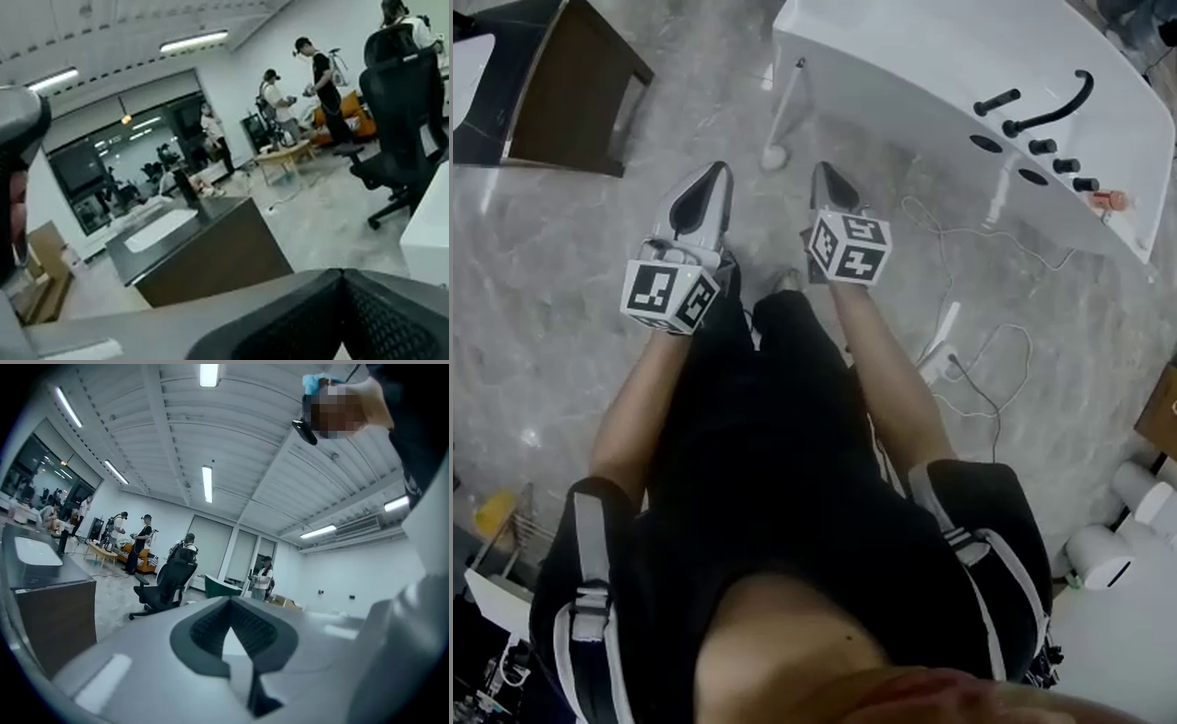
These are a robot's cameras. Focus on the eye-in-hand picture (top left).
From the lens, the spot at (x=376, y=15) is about 2.484 m away.
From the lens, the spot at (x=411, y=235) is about 0.489 m away.
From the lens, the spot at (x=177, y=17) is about 3.400 m away.
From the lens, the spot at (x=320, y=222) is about 1.881 m away.
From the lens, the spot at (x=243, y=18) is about 3.792 m away.
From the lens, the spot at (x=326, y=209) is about 2.008 m away.
